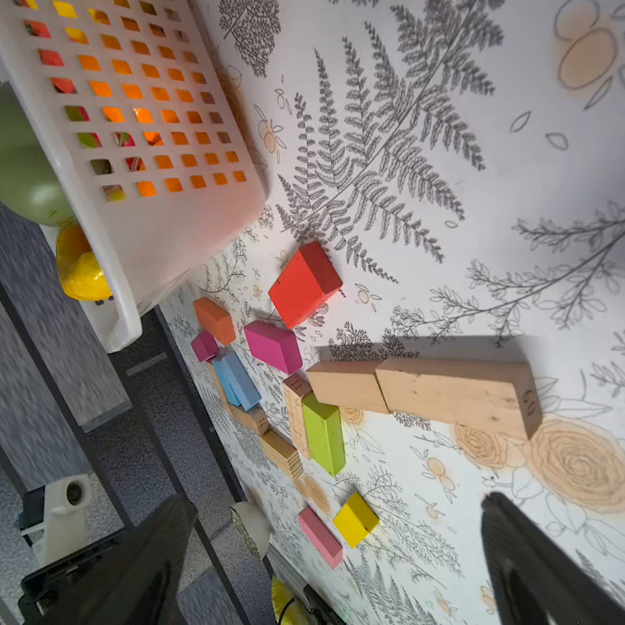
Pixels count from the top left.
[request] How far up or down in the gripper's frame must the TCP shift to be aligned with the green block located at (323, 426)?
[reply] down by 9.8 centimeters
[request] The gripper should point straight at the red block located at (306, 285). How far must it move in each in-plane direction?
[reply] left by 1.5 centimeters, up by 1.1 centimeters
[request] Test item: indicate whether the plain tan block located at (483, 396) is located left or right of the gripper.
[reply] right
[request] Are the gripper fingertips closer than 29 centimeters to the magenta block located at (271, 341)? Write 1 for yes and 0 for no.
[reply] 1
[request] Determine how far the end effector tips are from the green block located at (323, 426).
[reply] approx. 16.9 centimeters
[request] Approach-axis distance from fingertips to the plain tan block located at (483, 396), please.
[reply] approx. 5.0 centimeters
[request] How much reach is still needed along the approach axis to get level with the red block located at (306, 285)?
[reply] approx. 12.7 centimeters
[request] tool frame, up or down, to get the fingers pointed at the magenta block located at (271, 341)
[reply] down
